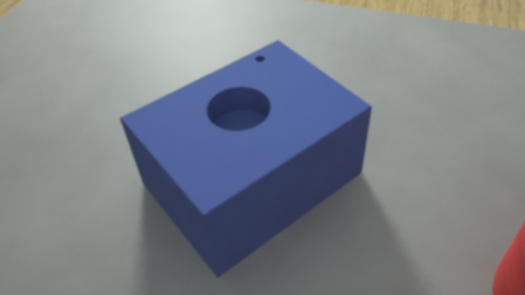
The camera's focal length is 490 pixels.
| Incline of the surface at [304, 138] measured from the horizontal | 0° |
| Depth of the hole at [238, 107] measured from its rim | 1.7 cm |
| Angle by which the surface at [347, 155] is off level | 90° |
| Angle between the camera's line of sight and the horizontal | 48° |
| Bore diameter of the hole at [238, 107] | 3.2 cm |
